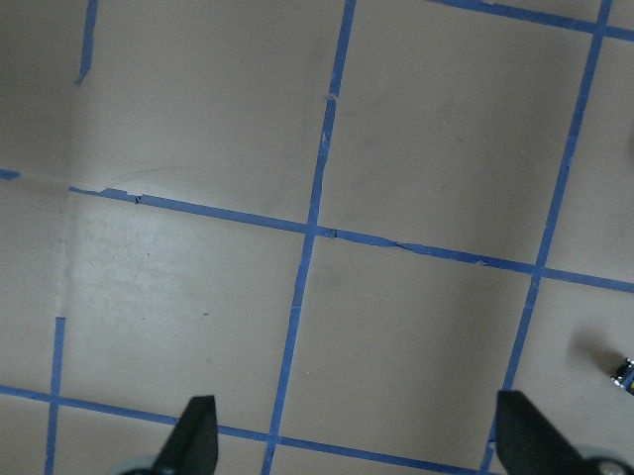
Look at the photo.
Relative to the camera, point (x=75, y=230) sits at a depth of 0.477 meters.
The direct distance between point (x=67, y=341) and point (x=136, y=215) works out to 0.163 meters.
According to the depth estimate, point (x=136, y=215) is 0.473 meters from the camera.
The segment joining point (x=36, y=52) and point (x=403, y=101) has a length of 0.362 meters.
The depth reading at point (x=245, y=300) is 0.486 meters.
